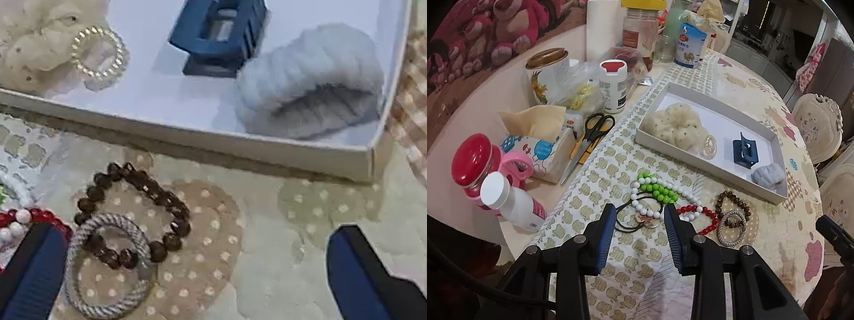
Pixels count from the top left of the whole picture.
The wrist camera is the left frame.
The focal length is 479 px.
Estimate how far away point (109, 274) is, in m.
0.255
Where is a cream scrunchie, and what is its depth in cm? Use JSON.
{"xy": [38, 36], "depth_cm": 34.6}
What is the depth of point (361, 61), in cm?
23.4
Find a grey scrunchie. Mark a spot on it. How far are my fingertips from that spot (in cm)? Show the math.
Where the fingertips would meet: at (194, 238), depth ≈ 12.9 cm
Grey scrunchie: at (311, 79), depth ≈ 23.1 cm
Ahead = object depth − fingertip depth = 23.1 − 12.9 = 10.2 cm
Right of the fingertips ≈ 5.9 cm
Down from the fingertips ≈ -5.0 cm
Straight-line distance = √(ahead² + right² + down²) = √(10.2² + 5.9² + (-5.0)²) = 12.8 cm
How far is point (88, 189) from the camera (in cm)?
28.8
